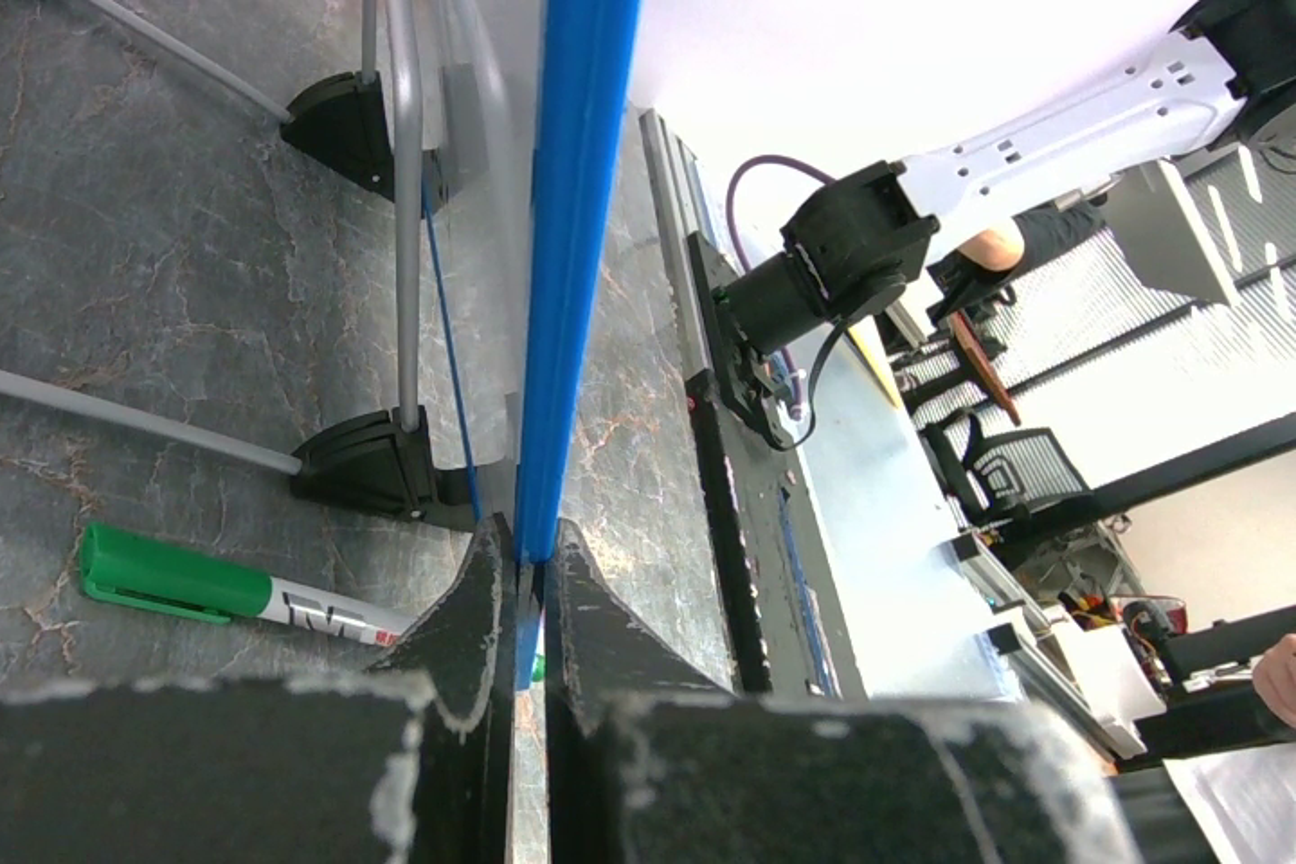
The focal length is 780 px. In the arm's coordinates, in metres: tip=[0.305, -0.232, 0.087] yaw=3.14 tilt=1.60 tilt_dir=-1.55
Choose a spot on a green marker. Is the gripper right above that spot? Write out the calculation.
Green marker: pixel (143, 575)
Spot straight below the gripper: (305, 670)
Offset right in the image ≈ -0.047 m
Offset up in the image ≈ 0.003 m
Image right, in the arm's axes = (cos(yaw), sin(yaw)) = (cos(3.14), sin(3.14)) = (-1.000, 0.002)
Image up, in the arm's axes = (-sin(yaw), cos(yaw)) = (-0.002, -1.000)
Move = offset right × image right + offset up × image up = -0.047 × (-1.000, 0.002) + 0.003 × (-0.002, -1.000) = (0.047, -0.003) m
New position = tip + move = (0.305, -0.232) + (0.047, -0.003) = (0.352, -0.235) m
Length of the move = √(0.047² + (-0.003)²) = 0.047 m
Lined up (within 0.02 m)? 0.047 ≥ 0.02, so no
